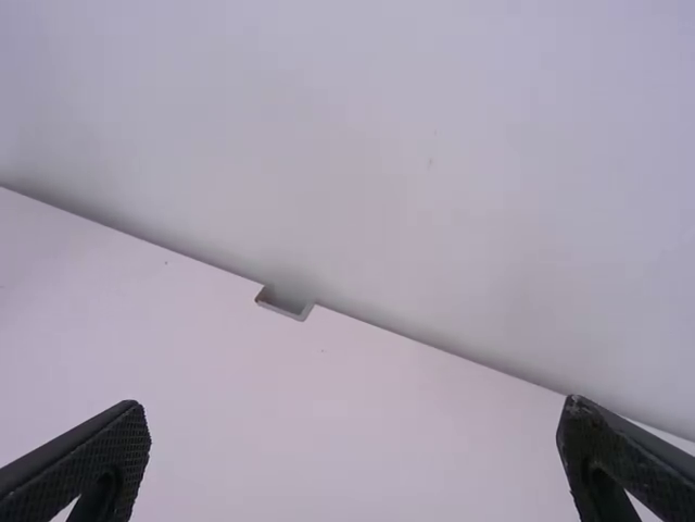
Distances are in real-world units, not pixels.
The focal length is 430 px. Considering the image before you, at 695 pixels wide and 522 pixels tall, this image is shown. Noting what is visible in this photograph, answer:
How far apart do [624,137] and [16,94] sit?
636 millimetres

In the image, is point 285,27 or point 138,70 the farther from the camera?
point 138,70

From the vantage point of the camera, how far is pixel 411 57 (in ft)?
1.064

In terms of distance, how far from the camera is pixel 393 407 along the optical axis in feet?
1.373

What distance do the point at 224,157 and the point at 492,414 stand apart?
383 mm

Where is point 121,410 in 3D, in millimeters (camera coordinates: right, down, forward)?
(-46, 29, 86)

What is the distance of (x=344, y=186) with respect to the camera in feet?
1.367

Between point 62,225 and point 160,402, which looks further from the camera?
point 62,225

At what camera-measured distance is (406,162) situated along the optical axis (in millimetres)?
378

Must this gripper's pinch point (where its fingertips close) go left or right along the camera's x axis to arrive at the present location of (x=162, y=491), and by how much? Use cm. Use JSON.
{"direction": "left", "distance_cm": 14.9}

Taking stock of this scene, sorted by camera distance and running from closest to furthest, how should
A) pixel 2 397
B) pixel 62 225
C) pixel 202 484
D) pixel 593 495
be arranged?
pixel 593 495 < pixel 202 484 < pixel 2 397 < pixel 62 225

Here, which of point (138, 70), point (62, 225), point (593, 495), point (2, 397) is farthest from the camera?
point (62, 225)

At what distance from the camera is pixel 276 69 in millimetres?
368

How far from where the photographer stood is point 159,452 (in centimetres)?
35.7

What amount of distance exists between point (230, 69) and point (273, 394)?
1.001 ft

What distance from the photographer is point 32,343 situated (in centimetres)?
41.6

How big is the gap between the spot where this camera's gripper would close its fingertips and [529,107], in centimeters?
30.0

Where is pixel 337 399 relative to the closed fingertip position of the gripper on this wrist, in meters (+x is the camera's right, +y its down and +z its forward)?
(-0.012, 0.096, 0.321)

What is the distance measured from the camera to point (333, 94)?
0.364 metres

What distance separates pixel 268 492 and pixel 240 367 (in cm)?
12.5

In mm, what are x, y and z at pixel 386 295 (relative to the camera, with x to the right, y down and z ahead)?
(42, 33, 485)

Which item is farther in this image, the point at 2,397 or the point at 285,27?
the point at 2,397

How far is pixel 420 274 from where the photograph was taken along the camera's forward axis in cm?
44.9

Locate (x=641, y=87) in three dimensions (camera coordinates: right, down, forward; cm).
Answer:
(19.7, -12.0, 28.5)

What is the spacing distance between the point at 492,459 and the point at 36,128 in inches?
25.32

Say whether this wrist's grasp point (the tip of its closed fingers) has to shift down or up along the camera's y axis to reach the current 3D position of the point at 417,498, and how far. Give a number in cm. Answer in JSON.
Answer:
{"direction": "down", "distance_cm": 16.2}

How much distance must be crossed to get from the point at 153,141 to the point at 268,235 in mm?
163
